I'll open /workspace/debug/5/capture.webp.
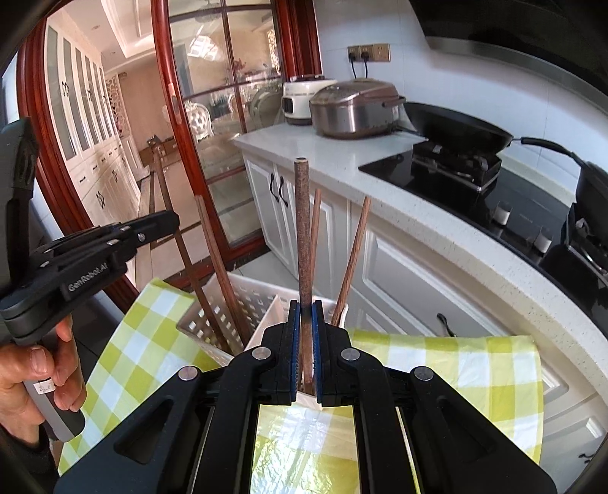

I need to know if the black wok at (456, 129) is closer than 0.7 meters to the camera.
Yes

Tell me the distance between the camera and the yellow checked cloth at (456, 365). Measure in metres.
0.260

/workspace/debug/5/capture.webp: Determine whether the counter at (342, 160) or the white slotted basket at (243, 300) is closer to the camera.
white slotted basket

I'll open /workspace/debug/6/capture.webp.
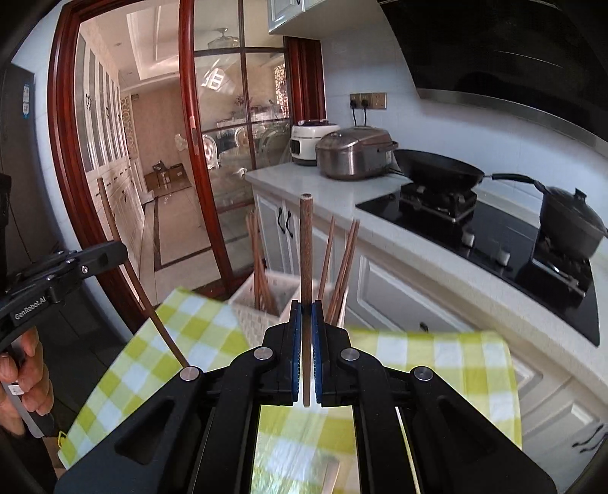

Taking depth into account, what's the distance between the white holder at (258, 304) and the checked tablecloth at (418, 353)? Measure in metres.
0.297

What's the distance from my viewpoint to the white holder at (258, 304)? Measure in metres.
0.355

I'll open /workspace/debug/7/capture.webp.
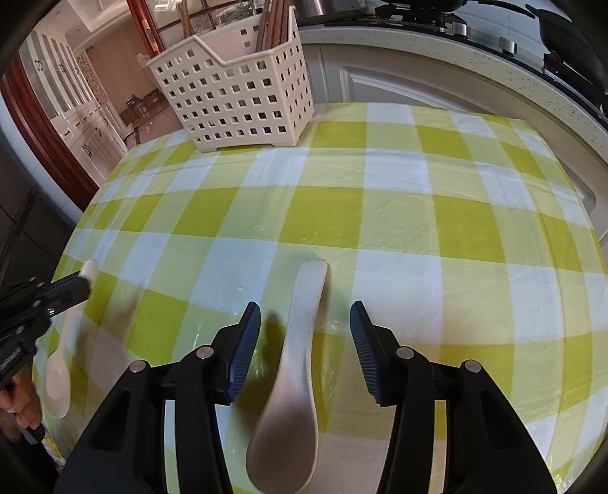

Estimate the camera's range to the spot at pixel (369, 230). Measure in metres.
0.158

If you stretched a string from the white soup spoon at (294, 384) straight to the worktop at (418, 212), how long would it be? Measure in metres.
0.141

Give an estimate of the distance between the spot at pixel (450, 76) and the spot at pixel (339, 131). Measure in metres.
0.270

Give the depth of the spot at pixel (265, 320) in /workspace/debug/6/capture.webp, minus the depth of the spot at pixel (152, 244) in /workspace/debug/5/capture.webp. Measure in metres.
-1.572

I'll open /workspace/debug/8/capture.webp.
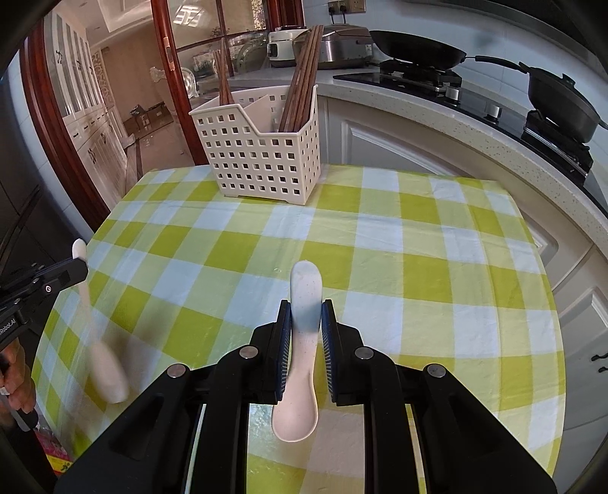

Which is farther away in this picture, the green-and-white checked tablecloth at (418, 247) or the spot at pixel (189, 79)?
spot at pixel (189, 79)

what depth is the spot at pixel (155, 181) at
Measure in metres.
0.430

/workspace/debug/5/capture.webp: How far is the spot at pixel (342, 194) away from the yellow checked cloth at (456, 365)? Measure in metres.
0.420

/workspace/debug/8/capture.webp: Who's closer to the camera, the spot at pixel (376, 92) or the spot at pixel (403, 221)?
spot at pixel (403, 221)

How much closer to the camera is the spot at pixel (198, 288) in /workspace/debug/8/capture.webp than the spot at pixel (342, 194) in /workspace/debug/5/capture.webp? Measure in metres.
0.280

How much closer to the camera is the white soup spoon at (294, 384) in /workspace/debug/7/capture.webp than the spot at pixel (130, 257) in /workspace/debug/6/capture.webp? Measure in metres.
1.576

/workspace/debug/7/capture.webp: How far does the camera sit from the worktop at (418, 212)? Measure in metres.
0.158

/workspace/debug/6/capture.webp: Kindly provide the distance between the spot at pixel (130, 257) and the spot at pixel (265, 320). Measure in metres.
2.058

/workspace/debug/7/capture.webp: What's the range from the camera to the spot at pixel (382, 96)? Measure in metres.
0.422

